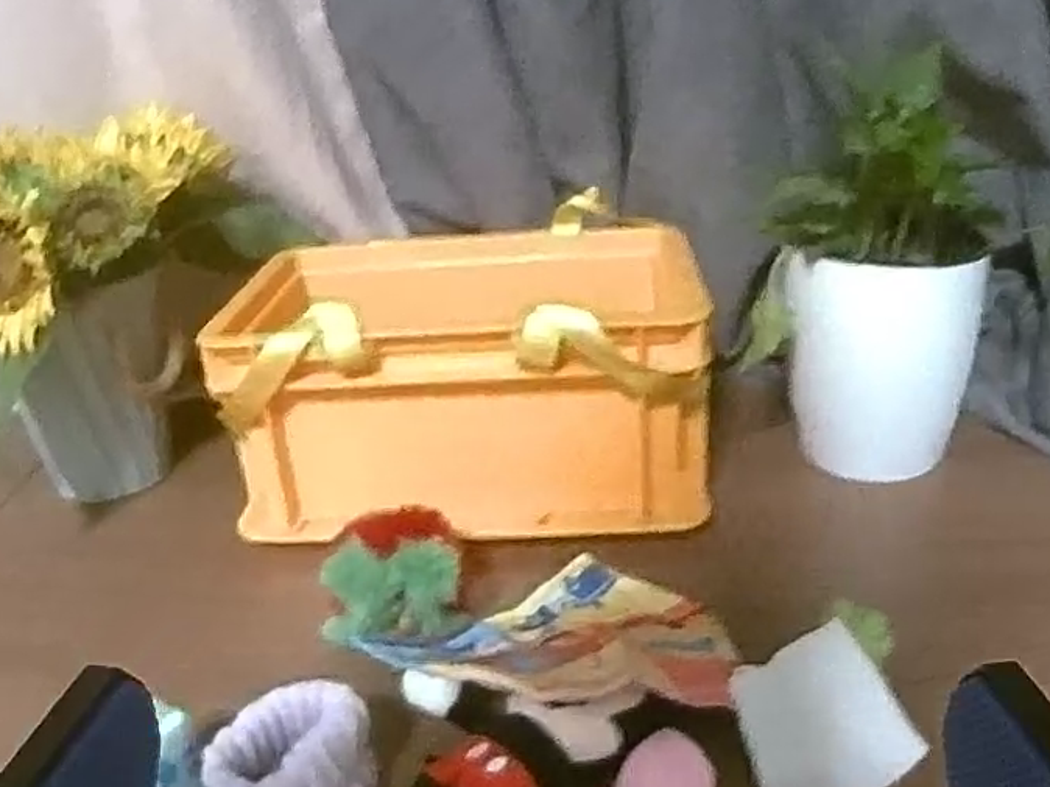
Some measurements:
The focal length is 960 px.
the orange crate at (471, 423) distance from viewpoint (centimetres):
55
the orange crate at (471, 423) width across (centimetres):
29
